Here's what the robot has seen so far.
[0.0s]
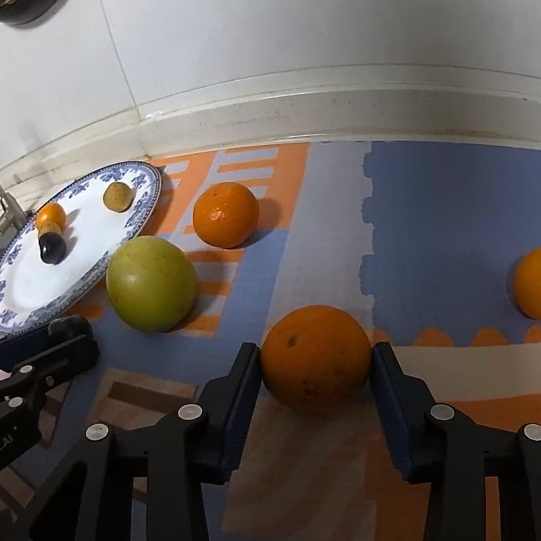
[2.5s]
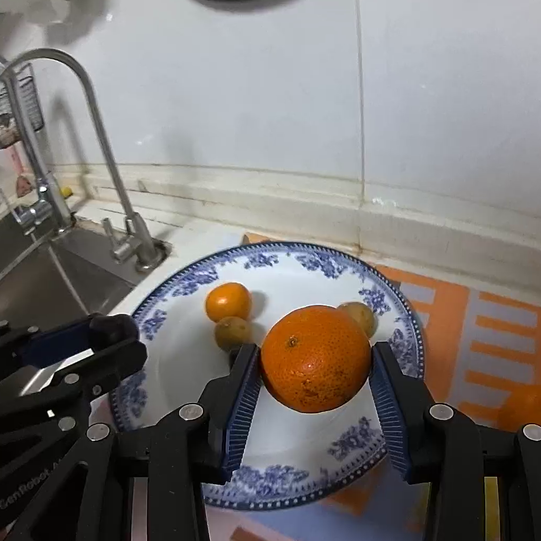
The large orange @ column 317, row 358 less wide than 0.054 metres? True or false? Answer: True.
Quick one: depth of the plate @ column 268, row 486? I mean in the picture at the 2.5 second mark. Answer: 0.134 metres.
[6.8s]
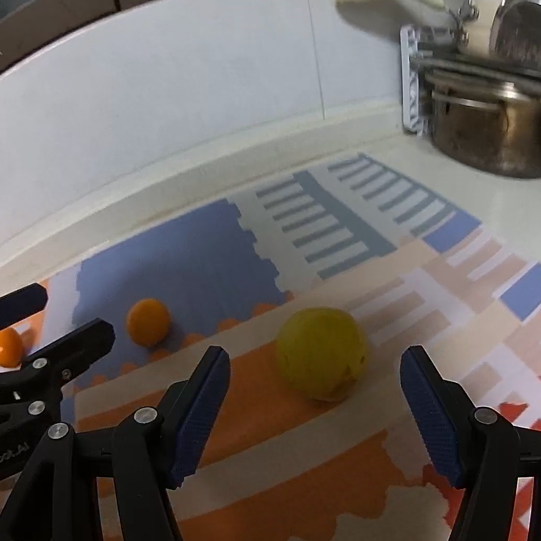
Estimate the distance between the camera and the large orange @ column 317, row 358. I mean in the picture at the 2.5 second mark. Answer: 0.101 metres.
